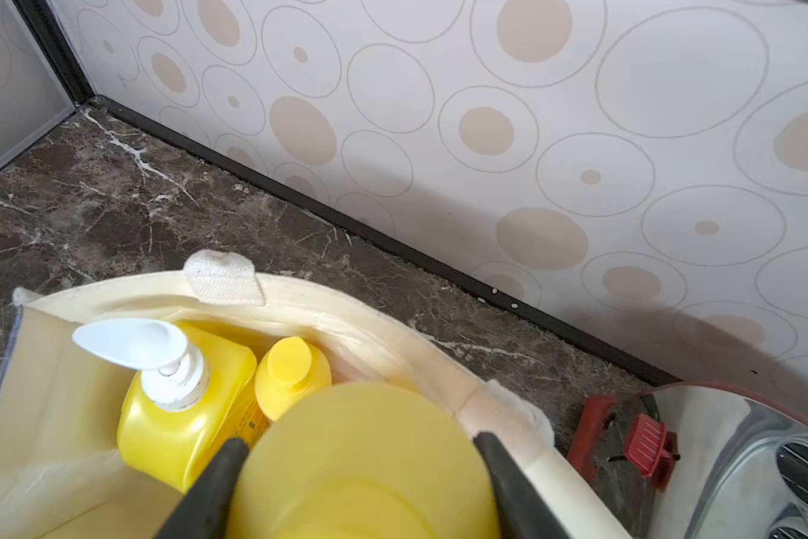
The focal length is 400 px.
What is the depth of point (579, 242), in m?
0.47
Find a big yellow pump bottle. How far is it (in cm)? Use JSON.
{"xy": [363, 493], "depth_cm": 6.4}
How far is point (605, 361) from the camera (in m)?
0.53
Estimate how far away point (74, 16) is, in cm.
59.1
